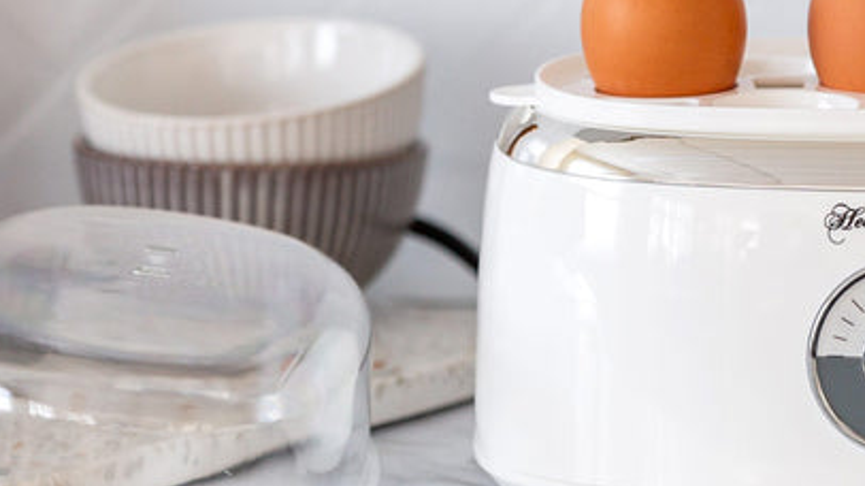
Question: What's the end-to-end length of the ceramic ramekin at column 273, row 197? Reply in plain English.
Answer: close to 10.1 cm

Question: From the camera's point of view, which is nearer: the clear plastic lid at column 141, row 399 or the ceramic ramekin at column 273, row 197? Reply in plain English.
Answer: Closer: the clear plastic lid

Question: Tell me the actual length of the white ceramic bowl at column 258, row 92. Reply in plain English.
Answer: It's about 10.6 cm long.

